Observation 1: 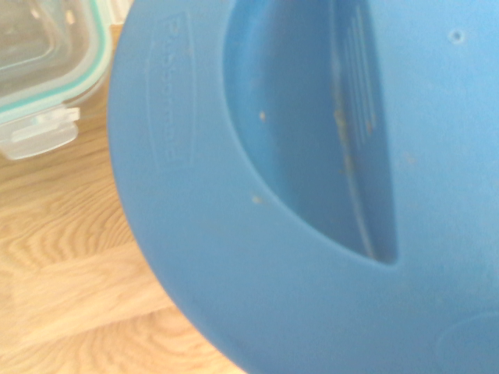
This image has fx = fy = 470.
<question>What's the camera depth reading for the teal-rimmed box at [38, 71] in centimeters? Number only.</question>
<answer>29.5</answer>
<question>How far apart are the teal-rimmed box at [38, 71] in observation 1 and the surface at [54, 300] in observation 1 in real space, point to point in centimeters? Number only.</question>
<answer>15.4</answer>
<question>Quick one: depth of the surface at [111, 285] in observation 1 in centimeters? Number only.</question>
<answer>32.9</answer>
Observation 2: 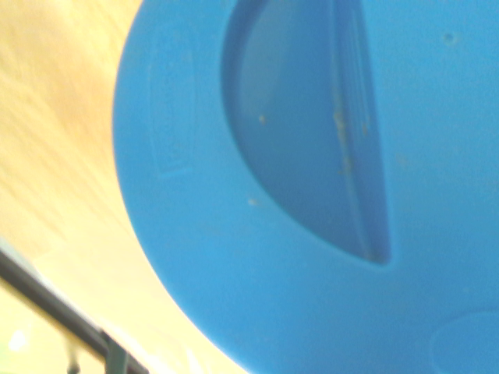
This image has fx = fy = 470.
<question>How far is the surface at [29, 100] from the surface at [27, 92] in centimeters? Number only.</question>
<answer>0.6</answer>
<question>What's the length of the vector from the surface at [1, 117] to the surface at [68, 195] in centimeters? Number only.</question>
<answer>7.7</answer>
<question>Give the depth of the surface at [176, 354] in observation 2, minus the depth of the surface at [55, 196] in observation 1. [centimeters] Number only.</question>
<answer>15.0</answer>
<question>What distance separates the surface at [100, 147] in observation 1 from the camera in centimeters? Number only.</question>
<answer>35.1</answer>
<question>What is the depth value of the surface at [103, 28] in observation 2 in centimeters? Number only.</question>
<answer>31.0</answer>
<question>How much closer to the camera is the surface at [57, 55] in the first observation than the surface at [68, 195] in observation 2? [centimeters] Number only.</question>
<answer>8.2</answer>
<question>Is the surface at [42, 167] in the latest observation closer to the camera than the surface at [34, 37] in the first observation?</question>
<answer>no</answer>
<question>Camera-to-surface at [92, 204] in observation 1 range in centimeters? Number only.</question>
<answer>34.2</answer>
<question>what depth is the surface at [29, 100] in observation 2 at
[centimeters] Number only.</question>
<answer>33.0</answer>
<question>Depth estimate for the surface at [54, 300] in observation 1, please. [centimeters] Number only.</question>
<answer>32.8</answer>
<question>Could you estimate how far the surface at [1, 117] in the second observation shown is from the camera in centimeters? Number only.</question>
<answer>33.3</answer>
